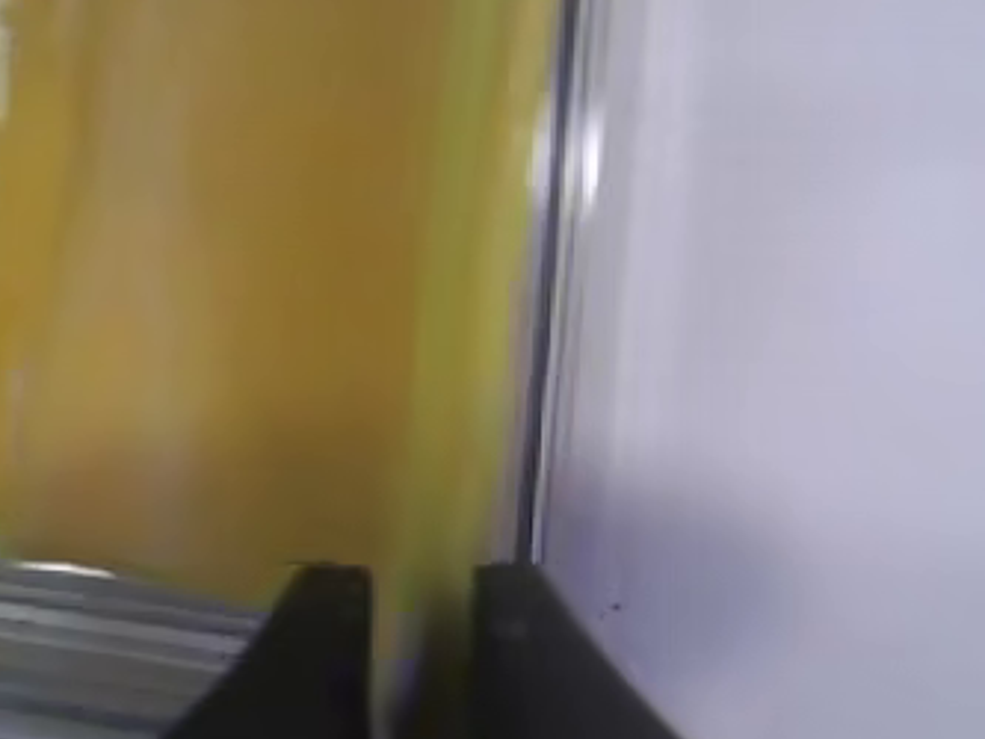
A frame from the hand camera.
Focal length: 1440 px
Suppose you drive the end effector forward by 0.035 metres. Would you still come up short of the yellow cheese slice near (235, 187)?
yep
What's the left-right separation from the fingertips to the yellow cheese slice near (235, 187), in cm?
That's 2.0 centimetres left.
